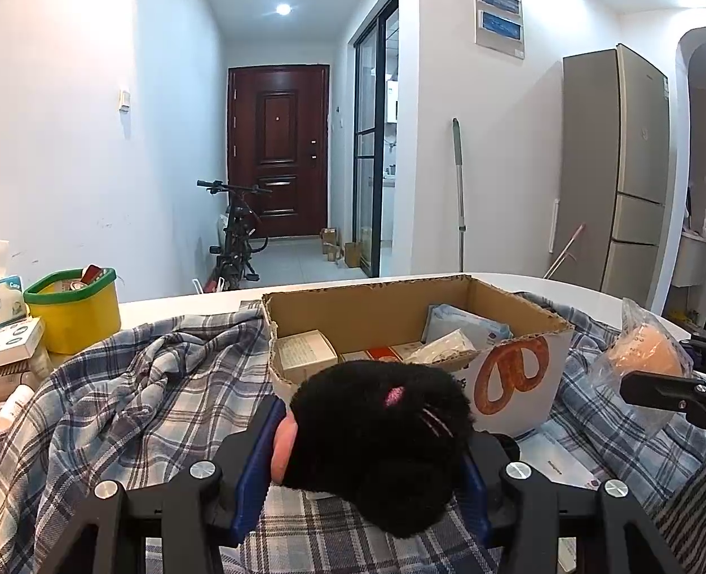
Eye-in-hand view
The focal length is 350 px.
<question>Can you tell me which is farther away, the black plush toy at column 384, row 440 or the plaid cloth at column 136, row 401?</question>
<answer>The plaid cloth.</answer>
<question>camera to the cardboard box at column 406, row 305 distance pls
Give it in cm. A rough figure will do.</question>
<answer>32 cm.</answer>
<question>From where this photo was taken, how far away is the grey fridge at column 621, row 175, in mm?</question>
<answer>1271 mm.</answer>
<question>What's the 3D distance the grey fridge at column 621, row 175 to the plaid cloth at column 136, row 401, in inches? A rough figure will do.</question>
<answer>76 in.</answer>
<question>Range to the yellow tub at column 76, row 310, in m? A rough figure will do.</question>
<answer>0.32 m.</answer>
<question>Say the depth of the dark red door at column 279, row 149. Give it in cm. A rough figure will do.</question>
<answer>380 cm.</answer>
